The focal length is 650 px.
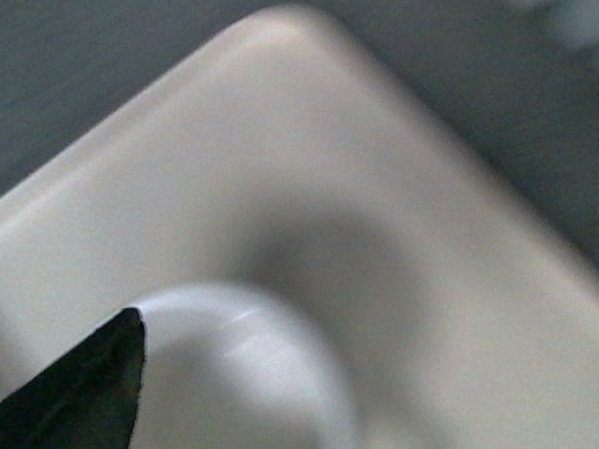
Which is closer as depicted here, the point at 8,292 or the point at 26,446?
the point at 26,446

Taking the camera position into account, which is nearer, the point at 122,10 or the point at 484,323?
the point at 484,323

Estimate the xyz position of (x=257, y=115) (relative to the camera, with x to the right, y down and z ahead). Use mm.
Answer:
(-21, -54, 322)

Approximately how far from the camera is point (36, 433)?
0.246ft

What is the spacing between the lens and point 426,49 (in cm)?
33.6

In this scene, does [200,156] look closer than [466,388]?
No

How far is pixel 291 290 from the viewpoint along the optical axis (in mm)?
291

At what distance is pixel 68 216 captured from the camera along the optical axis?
12.10 inches

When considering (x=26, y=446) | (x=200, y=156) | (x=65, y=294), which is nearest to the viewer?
(x=26, y=446)

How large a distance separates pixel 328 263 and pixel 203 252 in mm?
57

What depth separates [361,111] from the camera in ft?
1.048

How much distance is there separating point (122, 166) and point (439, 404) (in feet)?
0.596

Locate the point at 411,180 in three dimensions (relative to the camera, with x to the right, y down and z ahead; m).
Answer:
(0.054, -0.021, 0.307)

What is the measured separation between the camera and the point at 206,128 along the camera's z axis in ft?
1.052

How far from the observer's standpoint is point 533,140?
1.033ft

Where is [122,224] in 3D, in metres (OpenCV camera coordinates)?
(-0.081, 0.000, 0.305)

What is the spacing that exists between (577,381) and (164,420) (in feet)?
0.571

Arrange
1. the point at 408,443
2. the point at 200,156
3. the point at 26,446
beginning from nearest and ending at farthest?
1. the point at 26,446
2. the point at 408,443
3. the point at 200,156

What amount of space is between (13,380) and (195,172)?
0.384ft

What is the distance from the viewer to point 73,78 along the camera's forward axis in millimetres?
336

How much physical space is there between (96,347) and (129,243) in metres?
0.217

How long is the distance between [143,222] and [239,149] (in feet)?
0.185

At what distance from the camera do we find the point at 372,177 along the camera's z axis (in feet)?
1.011
